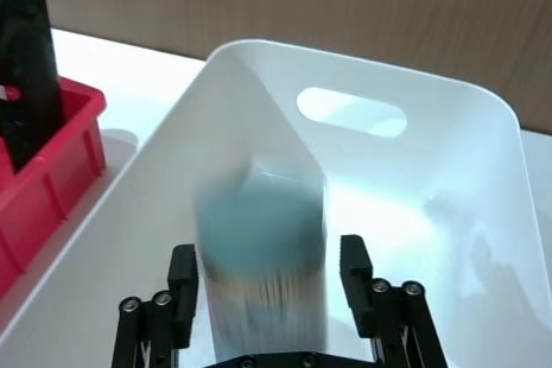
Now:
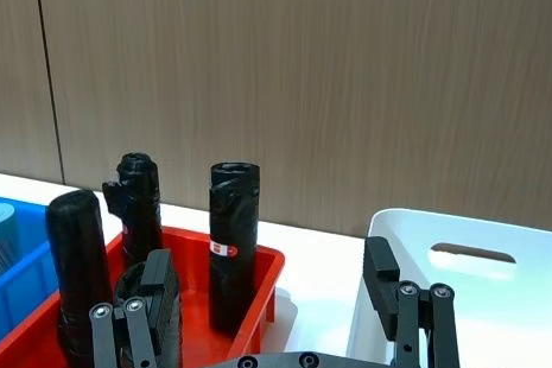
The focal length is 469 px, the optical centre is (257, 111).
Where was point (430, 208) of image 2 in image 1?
[335, 38]
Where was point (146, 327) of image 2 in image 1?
on the gripper
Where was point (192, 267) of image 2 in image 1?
hidden
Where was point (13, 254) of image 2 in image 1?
out of view
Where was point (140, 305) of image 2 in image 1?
on the gripper
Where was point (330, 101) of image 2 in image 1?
out of view
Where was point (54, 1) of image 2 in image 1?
out of view
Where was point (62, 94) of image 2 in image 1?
out of view
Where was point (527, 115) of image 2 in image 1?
out of view
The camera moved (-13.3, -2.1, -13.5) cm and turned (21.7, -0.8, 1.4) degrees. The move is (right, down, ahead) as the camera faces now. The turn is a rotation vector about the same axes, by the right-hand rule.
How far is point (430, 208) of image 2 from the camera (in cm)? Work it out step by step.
Same point in image 1: (335, 38)
Lens distortion: small
Without the rotation = (335, 38) rotated by (-21.7, 0.8, -1.4) degrees = (343, 216)
Shift in x = 343 − 430 = -87 px
Pixels from centre = 343 − 257 = 86 px
Depth = (focal length × move right − pixels from centre × move ahead) ÷ shift = (469 × (-13.3) − 86 × (-13.5)) ÷ (-87) = (-6237.7 − (-1161)) ÷ (-87) = -5076.7 ÷ (-87) = 58.4 cm
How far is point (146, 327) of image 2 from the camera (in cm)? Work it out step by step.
Same point in image 1: it moves with the camera, so can't triangulate
Depth by eye ≈ 13.0 cm
